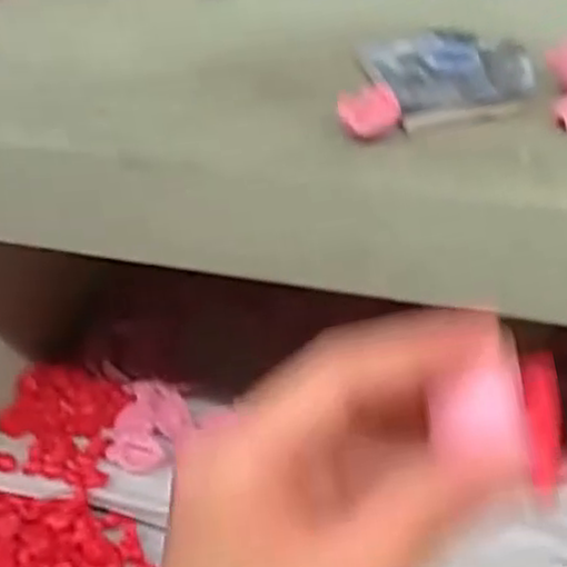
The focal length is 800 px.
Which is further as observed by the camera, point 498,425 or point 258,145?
point 258,145

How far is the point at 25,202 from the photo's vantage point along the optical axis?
411mm

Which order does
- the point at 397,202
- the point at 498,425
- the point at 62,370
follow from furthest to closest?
the point at 62,370 > the point at 397,202 > the point at 498,425

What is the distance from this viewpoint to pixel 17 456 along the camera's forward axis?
23.05 inches

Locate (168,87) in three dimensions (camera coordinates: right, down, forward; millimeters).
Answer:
(-62, -106, 432)

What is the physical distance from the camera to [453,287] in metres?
0.351

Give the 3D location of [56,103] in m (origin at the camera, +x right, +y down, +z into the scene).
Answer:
(-0.121, -0.095, 0.426)

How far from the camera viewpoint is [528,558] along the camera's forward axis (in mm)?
513

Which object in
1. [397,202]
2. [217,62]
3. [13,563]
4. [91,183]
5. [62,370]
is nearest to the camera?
[397,202]

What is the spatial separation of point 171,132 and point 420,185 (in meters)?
0.128

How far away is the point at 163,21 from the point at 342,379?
38.9cm

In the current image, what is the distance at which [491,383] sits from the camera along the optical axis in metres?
0.200

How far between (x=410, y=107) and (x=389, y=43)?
0.229 feet

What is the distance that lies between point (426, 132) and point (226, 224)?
0.345 feet

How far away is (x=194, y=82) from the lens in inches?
17.10

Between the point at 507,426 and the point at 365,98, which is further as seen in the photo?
the point at 365,98

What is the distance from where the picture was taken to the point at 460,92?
401mm

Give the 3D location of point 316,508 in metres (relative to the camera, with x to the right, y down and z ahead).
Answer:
(0.008, 0.053, 0.191)

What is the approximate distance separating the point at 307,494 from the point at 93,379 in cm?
46.4

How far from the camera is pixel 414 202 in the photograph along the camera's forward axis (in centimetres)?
34.8

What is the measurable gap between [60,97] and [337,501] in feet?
1.030

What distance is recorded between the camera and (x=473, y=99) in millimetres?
398

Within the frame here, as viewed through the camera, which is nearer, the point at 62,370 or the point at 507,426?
the point at 507,426
